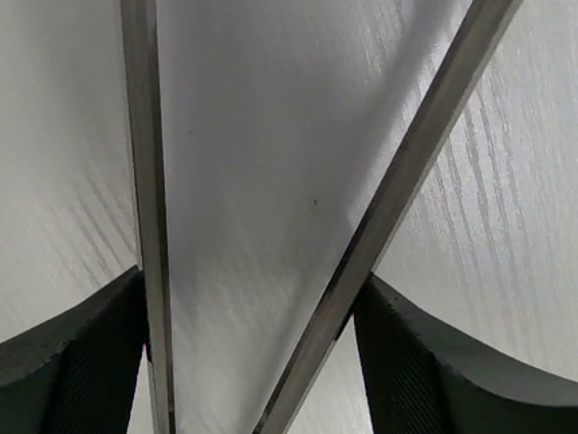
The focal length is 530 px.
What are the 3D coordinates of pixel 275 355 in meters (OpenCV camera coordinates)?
(-0.004, 0.043, 0.163)

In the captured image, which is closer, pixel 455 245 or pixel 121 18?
pixel 121 18

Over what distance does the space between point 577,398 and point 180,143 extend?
103 mm

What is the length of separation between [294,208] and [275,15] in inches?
1.95

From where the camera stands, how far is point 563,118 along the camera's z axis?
135mm

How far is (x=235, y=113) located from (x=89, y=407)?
7.6 cm

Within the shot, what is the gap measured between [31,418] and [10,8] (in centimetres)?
10.0

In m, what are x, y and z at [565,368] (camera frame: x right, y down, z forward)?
(0.085, 0.047, 0.166)

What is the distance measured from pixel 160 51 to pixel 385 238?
0.252ft

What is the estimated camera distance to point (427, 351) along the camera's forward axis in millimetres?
89

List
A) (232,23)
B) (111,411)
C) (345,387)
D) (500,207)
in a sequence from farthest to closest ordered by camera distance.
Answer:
(345,387), (500,207), (232,23), (111,411)

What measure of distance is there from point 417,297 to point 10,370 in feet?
0.370

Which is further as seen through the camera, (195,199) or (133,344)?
(195,199)

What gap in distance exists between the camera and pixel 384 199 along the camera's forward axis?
5.60 inches

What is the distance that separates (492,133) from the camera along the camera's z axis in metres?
0.136

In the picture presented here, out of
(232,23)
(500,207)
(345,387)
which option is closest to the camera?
(232,23)

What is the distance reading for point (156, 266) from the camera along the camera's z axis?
0.149 meters

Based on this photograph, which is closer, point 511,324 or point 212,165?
point 212,165

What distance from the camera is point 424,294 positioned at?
0.155m

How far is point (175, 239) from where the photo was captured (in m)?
0.146

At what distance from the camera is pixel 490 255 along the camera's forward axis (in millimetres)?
150

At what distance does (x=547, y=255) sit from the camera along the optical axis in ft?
0.493

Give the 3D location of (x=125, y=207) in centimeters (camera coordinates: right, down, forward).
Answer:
(-4.5, -0.3, 14.2)
